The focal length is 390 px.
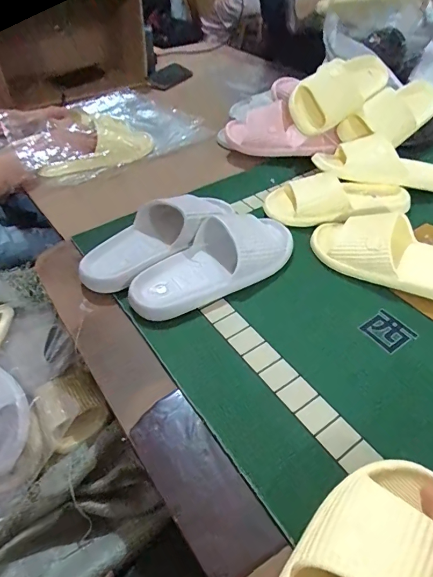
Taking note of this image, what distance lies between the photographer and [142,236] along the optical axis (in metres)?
0.594

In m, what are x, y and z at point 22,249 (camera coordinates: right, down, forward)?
(-0.435, -0.087, 0.867)

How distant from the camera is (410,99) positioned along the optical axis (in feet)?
2.597

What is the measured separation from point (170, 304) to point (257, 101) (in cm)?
66.0

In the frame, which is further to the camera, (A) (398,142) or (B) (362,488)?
(A) (398,142)

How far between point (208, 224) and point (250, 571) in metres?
0.420

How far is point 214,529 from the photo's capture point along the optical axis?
34.3cm

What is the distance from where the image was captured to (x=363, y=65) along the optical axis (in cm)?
80.8

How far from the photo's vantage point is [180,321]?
514 mm

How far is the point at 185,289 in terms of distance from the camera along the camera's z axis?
53.4 cm

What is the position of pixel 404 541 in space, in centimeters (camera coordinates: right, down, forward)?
(14.1, 19.0, 29.0)

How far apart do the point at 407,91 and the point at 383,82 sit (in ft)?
0.203

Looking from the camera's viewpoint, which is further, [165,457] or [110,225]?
[110,225]

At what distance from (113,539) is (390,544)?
359 mm

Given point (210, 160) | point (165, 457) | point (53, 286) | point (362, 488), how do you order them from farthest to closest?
point (210, 160) → point (53, 286) → point (165, 457) → point (362, 488)

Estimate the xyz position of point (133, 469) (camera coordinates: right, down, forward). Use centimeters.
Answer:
(-11.0, 24.0, 51.3)

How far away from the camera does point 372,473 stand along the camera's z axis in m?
0.350

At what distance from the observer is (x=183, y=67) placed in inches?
48.74

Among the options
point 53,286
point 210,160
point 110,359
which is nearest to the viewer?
point 110,359

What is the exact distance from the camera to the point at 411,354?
1.573 ft

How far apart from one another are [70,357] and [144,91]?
86.6 cm

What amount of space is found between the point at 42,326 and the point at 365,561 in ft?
2.047

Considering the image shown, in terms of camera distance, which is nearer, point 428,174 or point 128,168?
point 428,174
